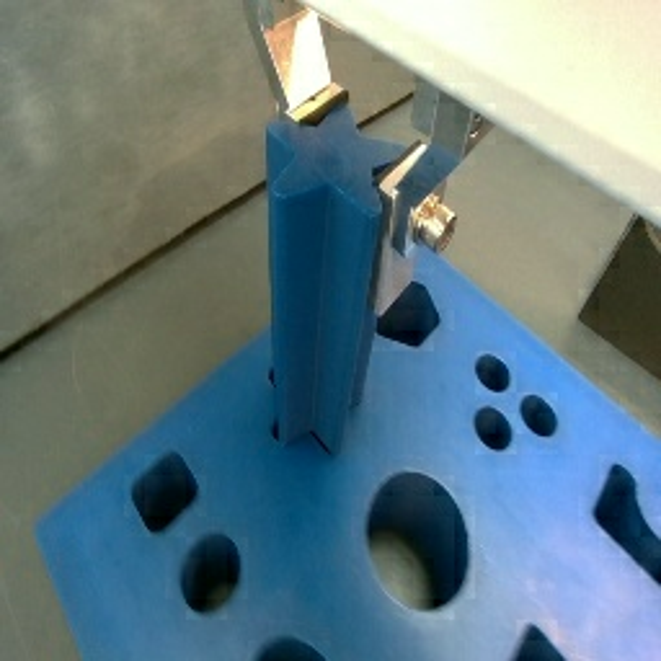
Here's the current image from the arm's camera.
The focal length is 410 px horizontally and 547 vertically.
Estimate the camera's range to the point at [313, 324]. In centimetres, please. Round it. 14 cm, roughly.
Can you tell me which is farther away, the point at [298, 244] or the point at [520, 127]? the point at [298, 244]
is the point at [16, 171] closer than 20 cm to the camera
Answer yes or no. No.
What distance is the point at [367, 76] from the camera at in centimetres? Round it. The point at [367, 76] sits about 42 cm away.
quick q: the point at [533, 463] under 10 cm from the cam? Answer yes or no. No.
